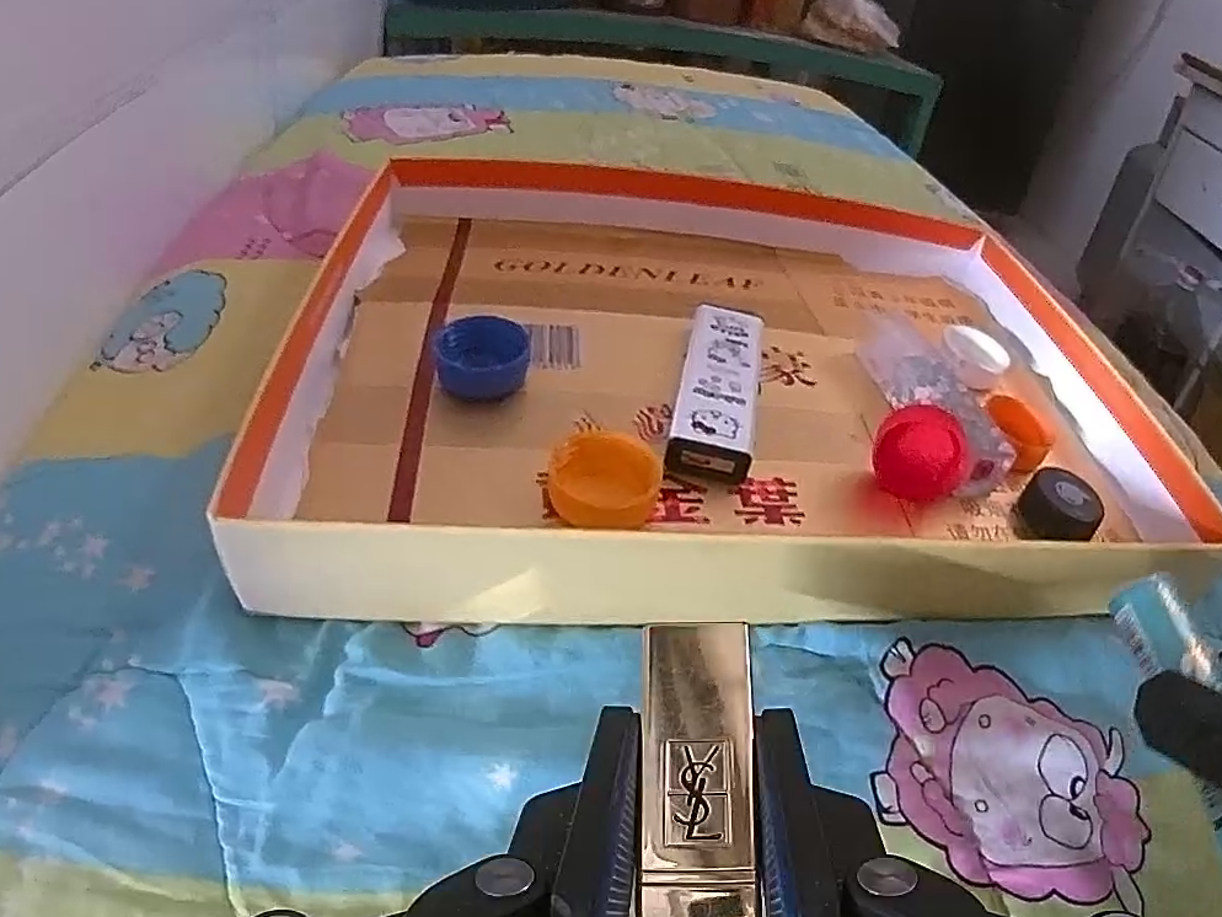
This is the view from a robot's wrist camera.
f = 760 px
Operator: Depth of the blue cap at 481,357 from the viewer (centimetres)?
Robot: 22.8 cm.
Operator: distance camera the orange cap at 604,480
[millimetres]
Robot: 204 mm.
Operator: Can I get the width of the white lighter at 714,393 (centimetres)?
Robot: 2.5 cm.
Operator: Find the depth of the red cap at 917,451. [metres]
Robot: 0.226 m.
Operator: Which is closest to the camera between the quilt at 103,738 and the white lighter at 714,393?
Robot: The quilt.
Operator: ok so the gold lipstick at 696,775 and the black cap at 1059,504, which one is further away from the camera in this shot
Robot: The black cap.
